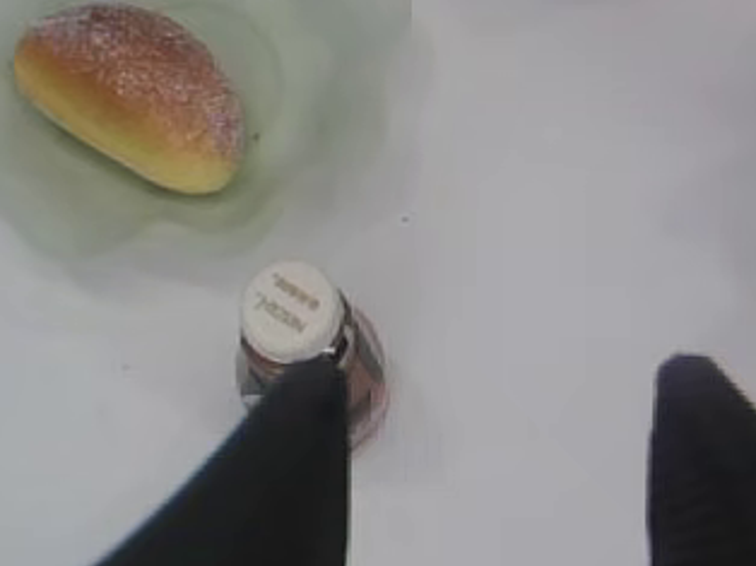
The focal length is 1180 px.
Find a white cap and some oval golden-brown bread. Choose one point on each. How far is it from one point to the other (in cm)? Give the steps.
White cap: pixel (292, 304), depth ~ 37.6 cm
Oval golden-brown bread: pixel (116, 73), depth ~ 51.7 cm
Gap across the image ~ 12.7 cm
Depth gap = 51.7 - 37.6 = 14.1 cm
Distance = sqrt(gap across the image**2 + depth gap**2) = sqrt(12.7**2 + 14.1**2) = 19.0 cm
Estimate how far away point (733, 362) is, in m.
0.546
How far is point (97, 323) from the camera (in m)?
0.538
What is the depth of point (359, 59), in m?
0.563
